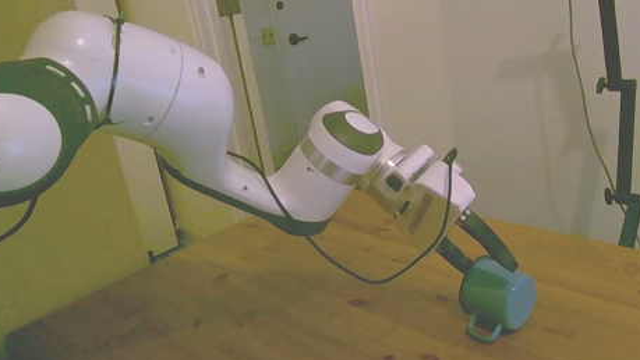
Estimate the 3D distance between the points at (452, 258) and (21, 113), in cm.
58.2
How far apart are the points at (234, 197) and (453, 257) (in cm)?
33.1
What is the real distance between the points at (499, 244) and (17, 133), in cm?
54.9
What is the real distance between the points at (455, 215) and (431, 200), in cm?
3.8
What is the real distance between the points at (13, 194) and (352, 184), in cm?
39.1
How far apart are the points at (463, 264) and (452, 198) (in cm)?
15.4
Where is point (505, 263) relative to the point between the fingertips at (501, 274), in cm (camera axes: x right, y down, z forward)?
-0.2, -2.6, -4.2
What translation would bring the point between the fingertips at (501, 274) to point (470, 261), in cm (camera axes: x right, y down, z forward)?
-3.7, -0.6, 4.3
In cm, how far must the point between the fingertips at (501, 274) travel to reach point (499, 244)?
6.0
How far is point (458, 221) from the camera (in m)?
0.732
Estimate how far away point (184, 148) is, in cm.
55.9
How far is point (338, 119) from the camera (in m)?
0.707
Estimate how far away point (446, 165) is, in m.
0.726
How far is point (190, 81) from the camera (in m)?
0.529
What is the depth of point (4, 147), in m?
0.377
